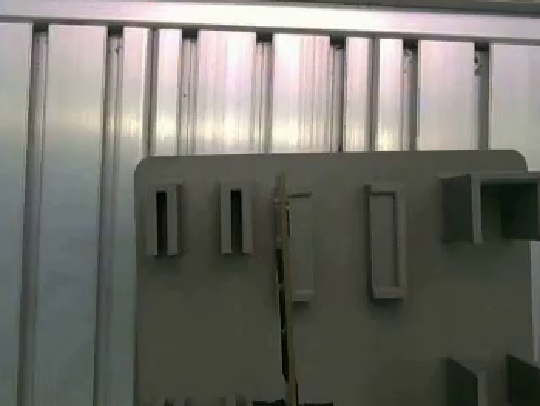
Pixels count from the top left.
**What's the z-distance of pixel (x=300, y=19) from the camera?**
about 13.0 inches

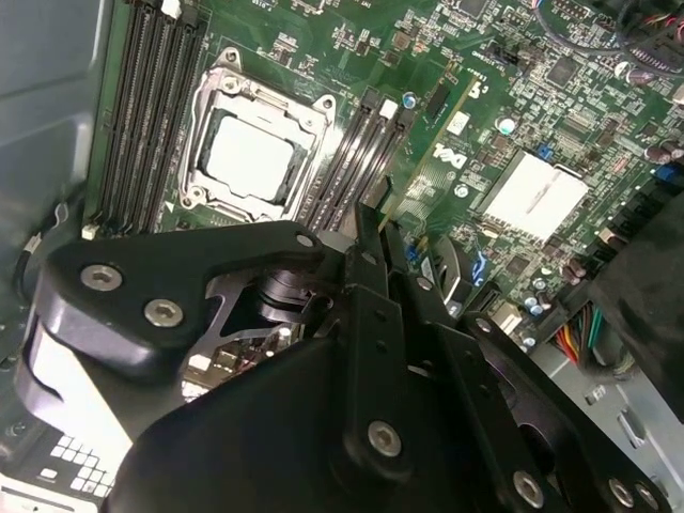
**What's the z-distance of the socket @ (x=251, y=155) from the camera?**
about 9.6 inches

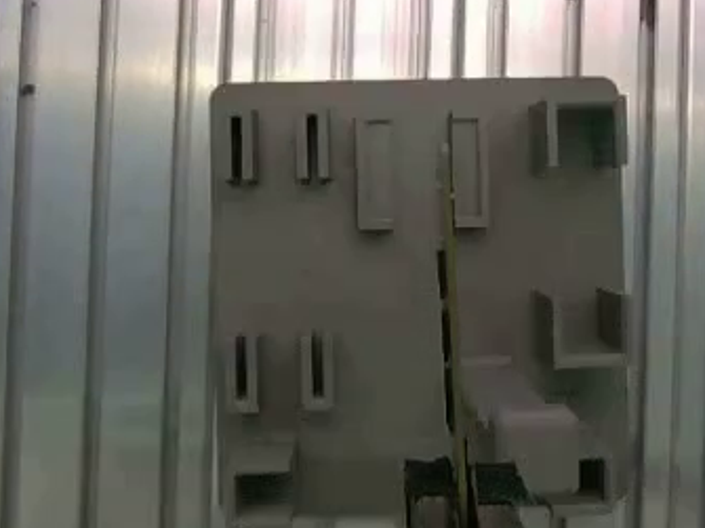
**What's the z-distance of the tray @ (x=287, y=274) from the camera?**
about 16.7 inches

